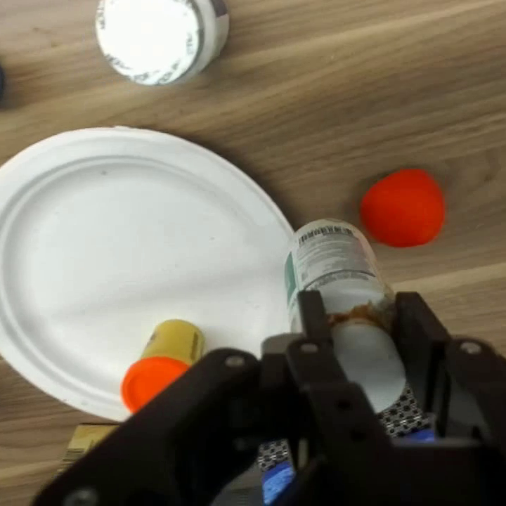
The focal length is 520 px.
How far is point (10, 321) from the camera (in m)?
0.342
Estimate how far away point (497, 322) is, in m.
0.347
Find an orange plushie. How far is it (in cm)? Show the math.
Position in the image: (405, 209)
Opposite edges: (360, 208), (445, 208)
Apparent size = 445 − 360 = 85 px
Actual size ≈ 4.7 cm
Distance = focal length × actual size / apparent size = 520 × 4.7 / 85 = 28.8 cm
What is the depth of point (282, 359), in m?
0.130
